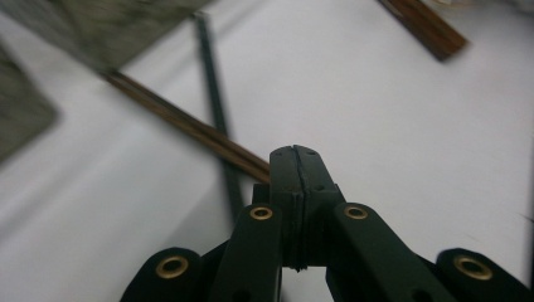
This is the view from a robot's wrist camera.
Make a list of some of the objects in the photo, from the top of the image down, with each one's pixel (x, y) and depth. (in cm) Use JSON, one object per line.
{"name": "gray cloth", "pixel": [101, 34], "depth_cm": 14.6}
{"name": "brown wooden stick", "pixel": [438, 37], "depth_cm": 22.6}
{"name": "gray cloth", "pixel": [24, 112], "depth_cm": 13.1}
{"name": "brown wooden stick", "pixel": [244, 160], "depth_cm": 15.8}

